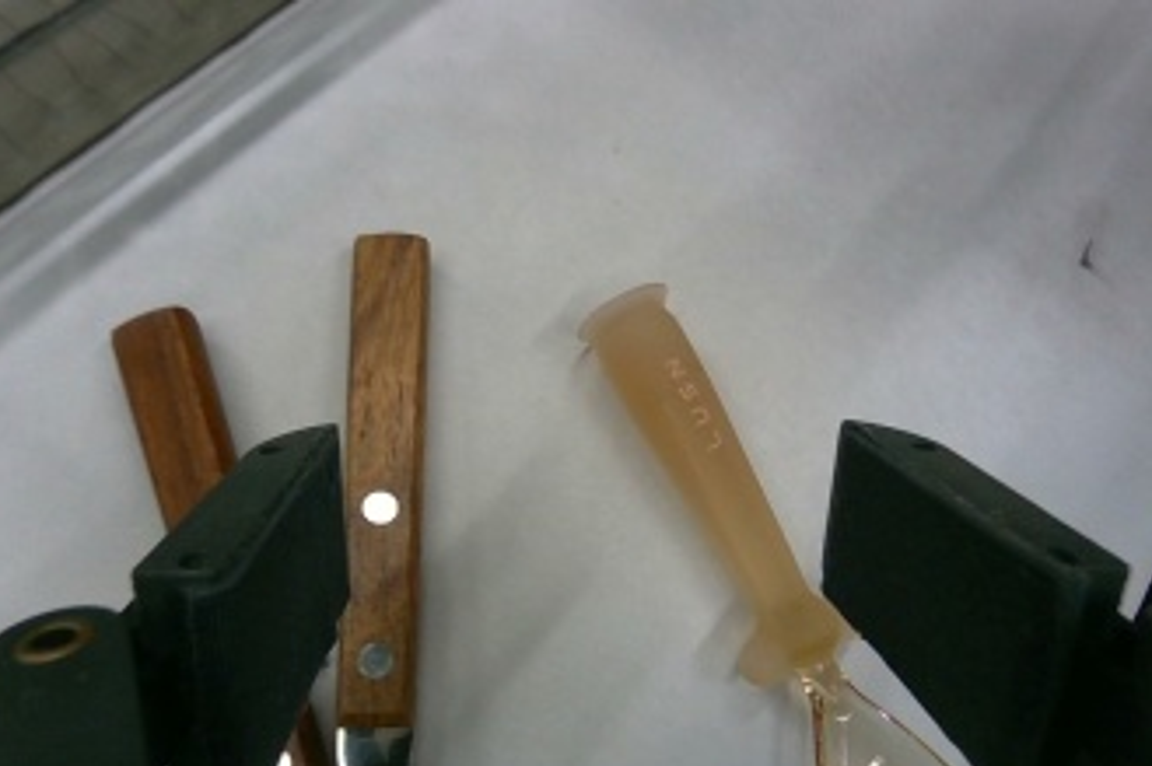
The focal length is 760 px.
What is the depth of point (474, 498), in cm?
15.3
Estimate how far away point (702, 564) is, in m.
0.154
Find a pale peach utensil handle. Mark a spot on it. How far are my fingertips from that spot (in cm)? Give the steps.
Where the fingertips would meet: at (593, 470), depth ≈ 11.4 cm
Pale peach utensil handle: at (635, 334), depth ≈ 15.4 cm
Forward = object depth - fingertip depth = 15.4 - 11.4 = 4.0 cm
Right of the fingertips ≈ 1.2 cm
Down from the fingertips ≈ -2.5 cm
Straight-line distance = √(forward² + right² + down²) = √(4.0² + 1.2² + (-2.5)²) = 4.9 cm
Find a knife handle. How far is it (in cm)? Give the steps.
Position in the image: (390, 253)
Opposite edges: (375, 726), (392, 237)
Apparent size = √((392 - 375)² + (726 - 237)²) = 489 px
Actual size ≈ 9.6 cm
Distance from the camera = focal length · actual size / apparent size = 760 · 9.6 / 489 = 14.9 cm
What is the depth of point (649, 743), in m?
0.140
